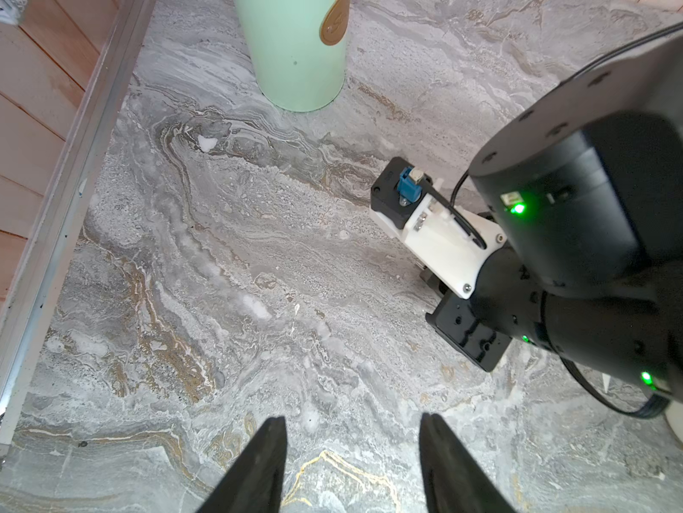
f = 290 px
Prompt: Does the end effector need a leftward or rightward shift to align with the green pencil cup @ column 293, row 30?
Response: left

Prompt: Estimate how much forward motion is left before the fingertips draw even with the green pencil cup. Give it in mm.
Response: 237

